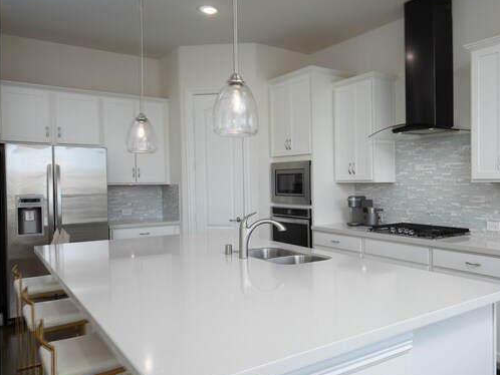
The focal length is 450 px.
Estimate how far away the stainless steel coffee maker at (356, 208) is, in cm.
436.9
